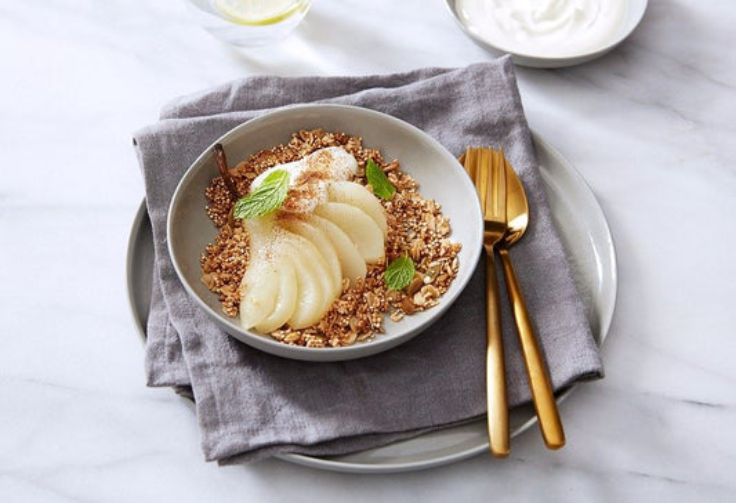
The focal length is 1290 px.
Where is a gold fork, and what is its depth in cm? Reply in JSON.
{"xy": [492, 236], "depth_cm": 68.3}
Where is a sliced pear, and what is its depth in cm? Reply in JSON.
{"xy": [258, 275], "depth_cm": 64.2}
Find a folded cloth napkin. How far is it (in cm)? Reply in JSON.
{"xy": [391, 377], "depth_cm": 63.5}
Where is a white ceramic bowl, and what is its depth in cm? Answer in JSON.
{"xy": [374, 136], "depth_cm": 71.2}
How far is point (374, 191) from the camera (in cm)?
69.0
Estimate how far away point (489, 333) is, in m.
0.640
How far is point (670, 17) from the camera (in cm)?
82.9
